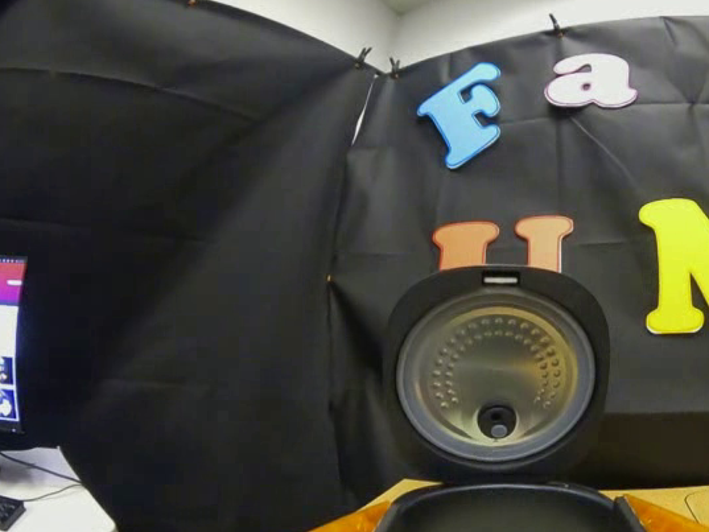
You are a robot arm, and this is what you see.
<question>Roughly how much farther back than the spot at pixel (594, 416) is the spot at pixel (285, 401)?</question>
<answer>580 millimetres.</answer>
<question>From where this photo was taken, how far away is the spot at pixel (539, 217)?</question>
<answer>790 millimetres.</answer>
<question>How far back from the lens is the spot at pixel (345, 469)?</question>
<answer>885 millimetres.</answer>
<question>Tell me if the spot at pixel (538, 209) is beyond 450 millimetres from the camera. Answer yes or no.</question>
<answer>Yes.</answer>
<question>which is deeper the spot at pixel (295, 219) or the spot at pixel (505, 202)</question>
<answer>The spot at pixel (295, 219).</answer>
